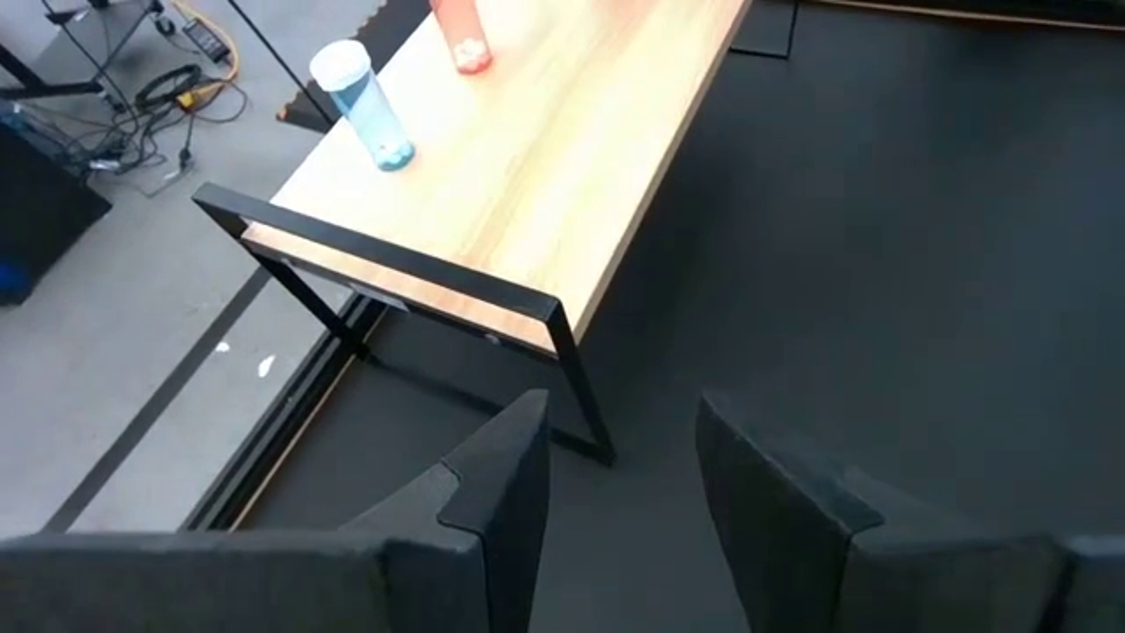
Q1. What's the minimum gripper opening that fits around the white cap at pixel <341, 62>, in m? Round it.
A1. approx. 0.03 m

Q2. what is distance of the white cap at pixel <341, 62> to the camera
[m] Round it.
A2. approx. 0.26 m

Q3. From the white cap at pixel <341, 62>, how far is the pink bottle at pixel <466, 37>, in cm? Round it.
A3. approx. 8 cm

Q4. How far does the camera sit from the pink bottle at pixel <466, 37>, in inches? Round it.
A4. approx. 13 in

